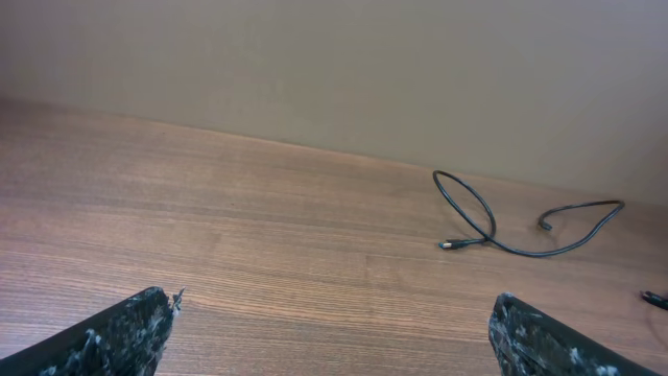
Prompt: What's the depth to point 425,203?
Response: approximately 52.6 cm

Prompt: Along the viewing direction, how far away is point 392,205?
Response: approximately 50.1 cm

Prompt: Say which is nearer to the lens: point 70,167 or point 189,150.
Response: point 70,167

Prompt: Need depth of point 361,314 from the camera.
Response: approximately 31.5 cm

